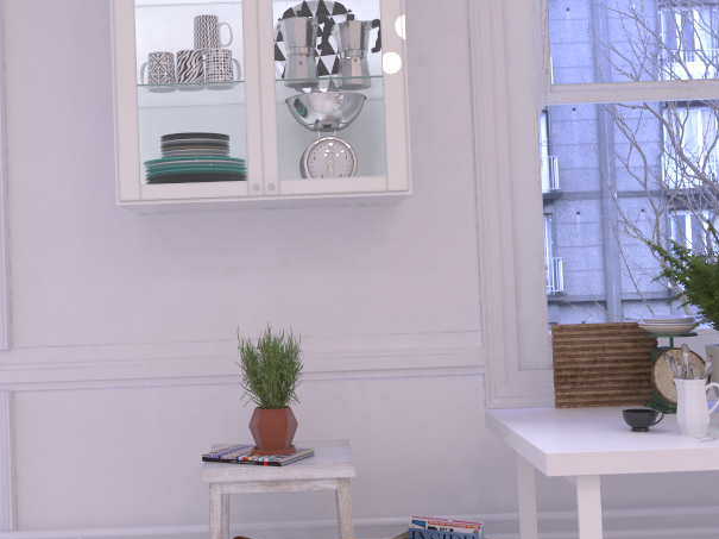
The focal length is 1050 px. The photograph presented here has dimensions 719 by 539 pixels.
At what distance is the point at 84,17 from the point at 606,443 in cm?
203

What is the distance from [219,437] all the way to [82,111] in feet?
3.64

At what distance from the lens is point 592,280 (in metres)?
6.75

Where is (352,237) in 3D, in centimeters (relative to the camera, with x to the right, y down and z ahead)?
(-2, -10, 331)

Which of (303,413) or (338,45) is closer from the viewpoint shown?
(338,45)

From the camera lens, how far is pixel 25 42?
325cm

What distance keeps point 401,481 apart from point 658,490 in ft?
2.64

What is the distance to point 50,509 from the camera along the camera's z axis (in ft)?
10.7

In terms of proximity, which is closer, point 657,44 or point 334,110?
point 334,110

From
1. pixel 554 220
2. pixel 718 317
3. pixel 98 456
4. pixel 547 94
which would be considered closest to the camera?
pixel 718 317

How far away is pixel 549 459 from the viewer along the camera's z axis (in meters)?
2.32

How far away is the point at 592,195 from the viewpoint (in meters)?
6.76

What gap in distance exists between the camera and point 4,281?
320 cm

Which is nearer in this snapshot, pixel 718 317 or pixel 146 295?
pixel 718 317

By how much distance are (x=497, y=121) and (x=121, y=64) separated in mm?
1192

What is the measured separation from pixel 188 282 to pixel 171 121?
0.60 m

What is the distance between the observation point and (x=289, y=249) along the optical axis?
3.30 metres

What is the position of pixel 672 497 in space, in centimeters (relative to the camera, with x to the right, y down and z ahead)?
(97, 71, 337)

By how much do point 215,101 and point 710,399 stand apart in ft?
5.84

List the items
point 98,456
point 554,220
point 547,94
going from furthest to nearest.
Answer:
point 554,220 → point 547,94 → point 98,456

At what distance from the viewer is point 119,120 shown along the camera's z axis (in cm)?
288

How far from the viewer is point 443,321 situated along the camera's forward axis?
333 centimetres

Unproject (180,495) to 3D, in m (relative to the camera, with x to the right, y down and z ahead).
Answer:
(-0.56, 0.70, 3.28)
